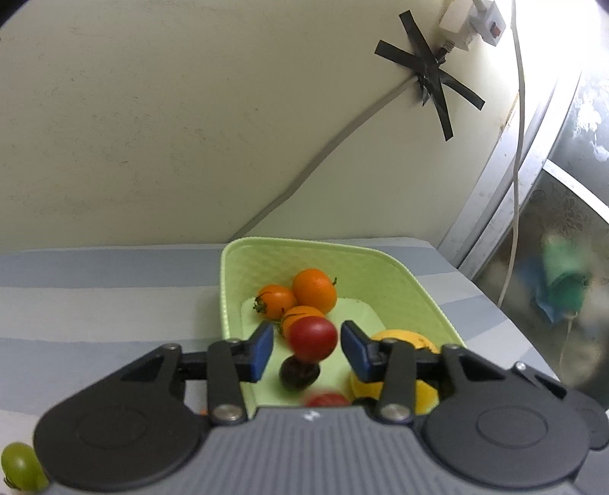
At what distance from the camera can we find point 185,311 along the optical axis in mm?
213

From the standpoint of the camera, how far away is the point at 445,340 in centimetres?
20.6

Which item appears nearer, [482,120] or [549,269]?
[482,120]

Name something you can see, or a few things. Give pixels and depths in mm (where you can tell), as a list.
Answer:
- green basket (418,289): 246 mm
- green grape (19,464)

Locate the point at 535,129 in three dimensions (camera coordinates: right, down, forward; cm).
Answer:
(42.9, -25.0, 36.6)

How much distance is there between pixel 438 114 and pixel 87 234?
452 millimetres

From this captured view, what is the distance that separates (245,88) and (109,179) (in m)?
0.151

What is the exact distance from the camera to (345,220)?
0.384m

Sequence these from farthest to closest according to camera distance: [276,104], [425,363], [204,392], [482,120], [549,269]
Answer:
[549,269], [482,120], [276,104], [204,392], [425,363]

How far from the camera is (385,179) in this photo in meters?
0.365

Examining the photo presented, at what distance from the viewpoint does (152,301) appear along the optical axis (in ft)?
0.681

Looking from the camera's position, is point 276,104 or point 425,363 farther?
point 276,104

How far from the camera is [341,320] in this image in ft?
0.855

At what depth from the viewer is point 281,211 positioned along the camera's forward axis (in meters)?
0.327

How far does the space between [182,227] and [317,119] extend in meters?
0.182

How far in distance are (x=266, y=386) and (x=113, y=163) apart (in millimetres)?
228

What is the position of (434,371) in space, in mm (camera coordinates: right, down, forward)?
(46, 41, 92)

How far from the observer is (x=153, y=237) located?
10.58 inches
